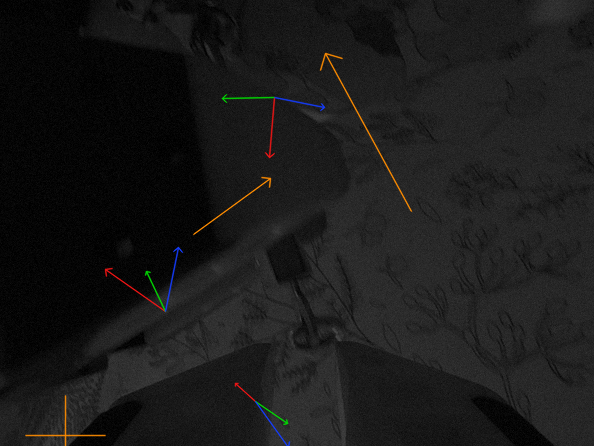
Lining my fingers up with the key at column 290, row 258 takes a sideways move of 0.3 cm left.
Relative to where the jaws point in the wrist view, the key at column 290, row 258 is 3.1 cm up.
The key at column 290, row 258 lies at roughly 8.0 cm from the camera.
